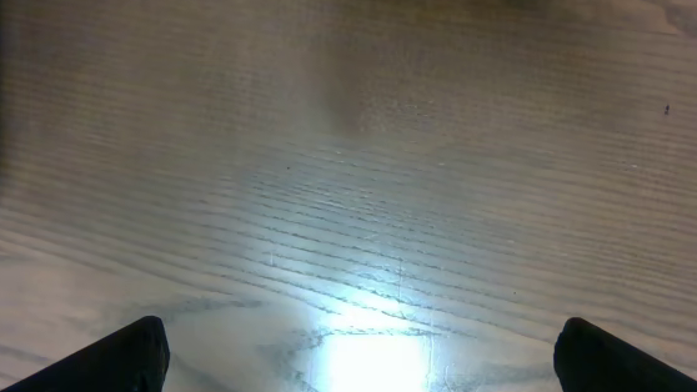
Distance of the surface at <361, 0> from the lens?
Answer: 20.4 centimetres
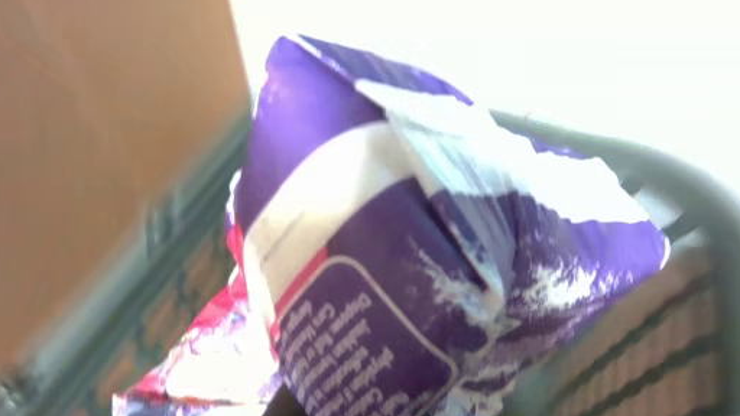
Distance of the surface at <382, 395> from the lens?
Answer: 6.1 centimetres
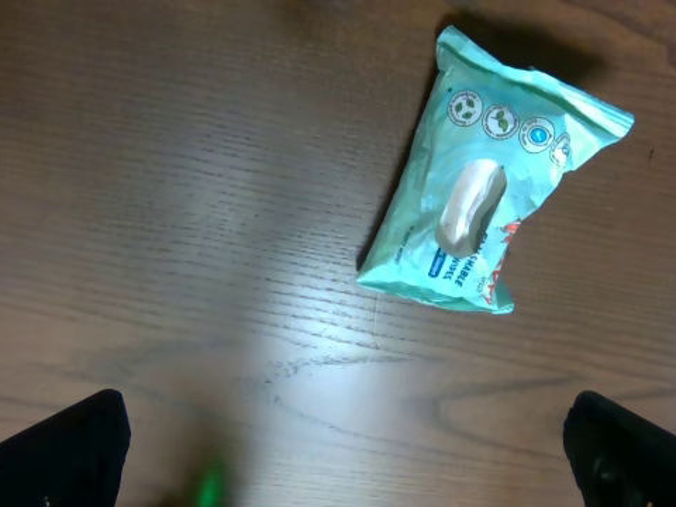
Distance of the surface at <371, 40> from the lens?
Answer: 19.8 centimetres
